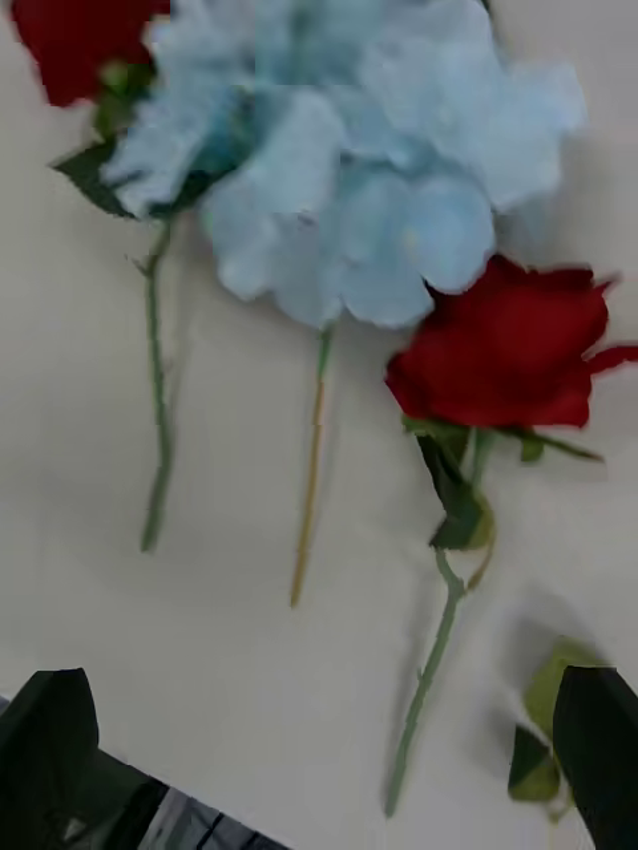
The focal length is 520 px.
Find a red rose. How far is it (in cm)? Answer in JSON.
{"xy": [512, 347], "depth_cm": 17.3}
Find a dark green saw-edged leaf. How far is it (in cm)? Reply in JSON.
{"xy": [532, 772], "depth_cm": 23.9}
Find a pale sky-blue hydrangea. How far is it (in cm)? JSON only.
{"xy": [366, 154], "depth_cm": 13.7}
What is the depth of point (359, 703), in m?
0.293
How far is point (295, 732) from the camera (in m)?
0.313
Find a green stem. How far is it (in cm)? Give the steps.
Pixel: (162, 423)
Endpoints: (156, 241), (156, 543)
Apparent size = 543 - 241 = 302 px
Real size ≈ 17.6 cm
Distance = focal length * real size / apparent size = 520 * 17.6 / 302 = 30.3 cm
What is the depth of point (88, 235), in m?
0.291
